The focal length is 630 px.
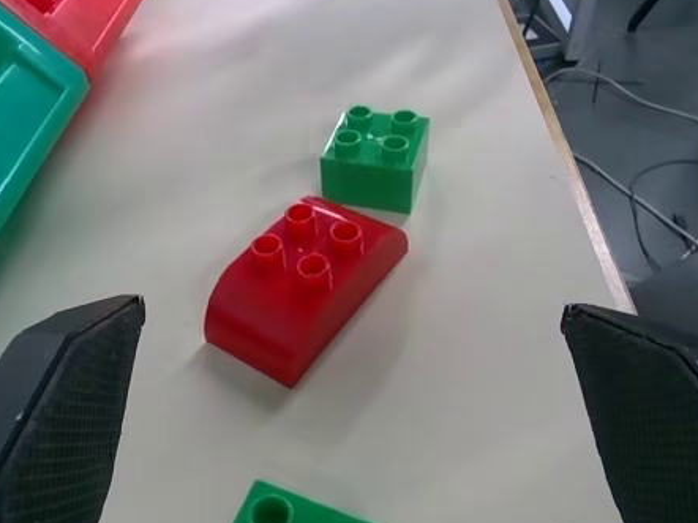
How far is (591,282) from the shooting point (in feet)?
0.638

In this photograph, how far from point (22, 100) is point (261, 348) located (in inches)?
4.98

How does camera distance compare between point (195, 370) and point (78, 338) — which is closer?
point (78, 338)

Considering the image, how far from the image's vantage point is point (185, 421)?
0.164 m

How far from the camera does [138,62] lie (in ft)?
1.004

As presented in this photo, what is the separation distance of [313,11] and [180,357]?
0.746 feet

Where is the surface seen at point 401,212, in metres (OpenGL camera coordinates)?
(0.018, 0.017, -0.218)

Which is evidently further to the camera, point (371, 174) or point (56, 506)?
point (371, 174)

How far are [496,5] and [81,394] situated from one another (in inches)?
12.35

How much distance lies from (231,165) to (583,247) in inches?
5.18

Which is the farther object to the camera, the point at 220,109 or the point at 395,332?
the point at 220,109

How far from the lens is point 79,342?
0.242ft

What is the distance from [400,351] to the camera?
0.588ft

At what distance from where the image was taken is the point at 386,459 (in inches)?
6.12

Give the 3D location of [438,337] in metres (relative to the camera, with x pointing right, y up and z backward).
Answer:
(0.026, -0.022, -0.183)

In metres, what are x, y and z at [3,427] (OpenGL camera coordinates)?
(-0.034, -0.017, -0.059)

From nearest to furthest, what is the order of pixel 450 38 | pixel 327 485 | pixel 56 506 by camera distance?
pixel 56 506 → pixel 327 485 → pixel 450 38

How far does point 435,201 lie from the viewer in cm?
22.3

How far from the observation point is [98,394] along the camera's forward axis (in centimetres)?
7.9

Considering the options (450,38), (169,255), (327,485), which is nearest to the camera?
(327,485)

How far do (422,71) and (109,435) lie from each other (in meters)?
0.239

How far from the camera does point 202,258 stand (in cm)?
20.7

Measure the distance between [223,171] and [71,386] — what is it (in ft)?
0.587
